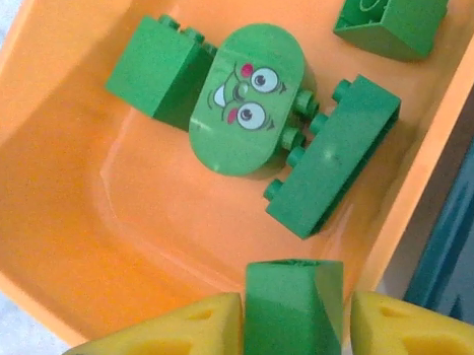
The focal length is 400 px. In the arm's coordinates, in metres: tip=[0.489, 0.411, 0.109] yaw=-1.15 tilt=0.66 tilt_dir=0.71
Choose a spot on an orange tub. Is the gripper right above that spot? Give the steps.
Orange tub: at (30, 222)
Going straight down, the gripper lands at: (295, 312)
Gap right in the image ≈ -0.124 m
Gap up in the image ≈ 0.024 m
Image right, in the arm's axes = (cos(yaw), sin(yaw)) = (cos(-1.15), sin(-1.15)) = (0.408, -0.913)
Image up, in the arm's axes = (-sin(yaw), cos(yaw)) = (0.913, 0.408)
Move = gap right · image right + gap up · image up = -0.124 · (0.408, -0.913) + 0.024 · (0.913, 0.408) = (-0.029, 0.123) m
New position = tip + move = (0.489, 0.411) + (-0.029, 0.123) = (0.460, 0.534) m
Distance to move = √((-0.029)² + 0.123²) = 0.126 m
Lined up (within 0.02 m)? 0.126 ≥ 0.02, so no
